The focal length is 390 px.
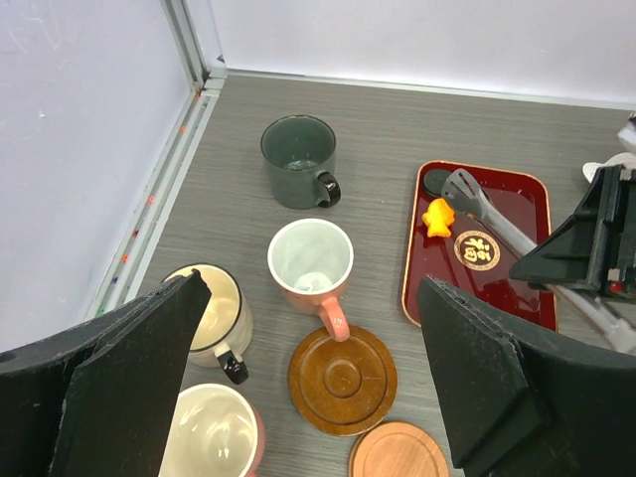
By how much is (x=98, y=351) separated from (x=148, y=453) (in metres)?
0.042

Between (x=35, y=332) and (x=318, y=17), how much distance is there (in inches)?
21.97

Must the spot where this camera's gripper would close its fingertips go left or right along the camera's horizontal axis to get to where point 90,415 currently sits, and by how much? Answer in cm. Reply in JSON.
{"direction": "left", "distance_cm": 4.2}

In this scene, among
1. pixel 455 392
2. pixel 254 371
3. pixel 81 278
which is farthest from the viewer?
pixel 81 278

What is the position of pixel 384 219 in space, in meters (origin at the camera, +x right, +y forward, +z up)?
(0.084, 0.509, 0.028)

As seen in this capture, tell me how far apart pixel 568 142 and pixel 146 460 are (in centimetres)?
65.5

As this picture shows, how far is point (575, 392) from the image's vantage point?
0.062 m

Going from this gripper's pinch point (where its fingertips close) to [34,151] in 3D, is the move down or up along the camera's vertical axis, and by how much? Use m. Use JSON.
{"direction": "up", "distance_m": 0.107}

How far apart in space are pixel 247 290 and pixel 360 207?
182 millimetres

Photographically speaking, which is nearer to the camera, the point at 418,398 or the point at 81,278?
the point at 418,398

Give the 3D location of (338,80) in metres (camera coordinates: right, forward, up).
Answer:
(0.032, 0.658, 0.270)

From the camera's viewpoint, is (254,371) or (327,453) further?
(254,371)

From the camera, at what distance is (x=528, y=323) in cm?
9.7

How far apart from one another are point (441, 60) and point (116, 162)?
1.660 ft

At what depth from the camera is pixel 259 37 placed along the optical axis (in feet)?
2.057

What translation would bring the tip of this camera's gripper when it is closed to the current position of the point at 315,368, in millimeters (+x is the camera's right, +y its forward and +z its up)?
(0, 249, -112)

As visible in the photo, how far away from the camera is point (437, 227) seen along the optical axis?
48.2 cm

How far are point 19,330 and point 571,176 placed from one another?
2.292 ft

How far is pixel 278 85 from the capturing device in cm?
64.2

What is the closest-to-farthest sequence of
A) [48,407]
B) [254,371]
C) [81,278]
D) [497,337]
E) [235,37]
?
[48,407] < [497,337] < [254,371] < [81,278] < [235,37]

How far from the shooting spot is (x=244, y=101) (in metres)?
0.624

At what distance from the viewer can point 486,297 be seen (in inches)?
17.79

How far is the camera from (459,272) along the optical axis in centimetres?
46.7

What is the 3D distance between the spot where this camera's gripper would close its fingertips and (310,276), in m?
0.306

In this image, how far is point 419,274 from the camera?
467mm

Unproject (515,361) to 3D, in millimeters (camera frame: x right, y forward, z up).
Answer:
(41, 80, -25)

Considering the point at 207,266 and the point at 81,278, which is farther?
the point at 81,278
